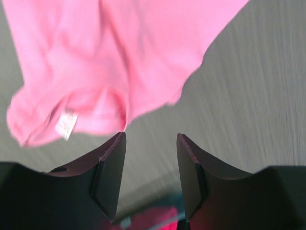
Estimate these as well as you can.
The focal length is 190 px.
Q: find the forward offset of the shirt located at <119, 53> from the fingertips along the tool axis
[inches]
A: Around 5.0 in to go.
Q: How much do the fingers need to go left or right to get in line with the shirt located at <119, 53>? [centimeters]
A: 4.0 cm to the left or so.
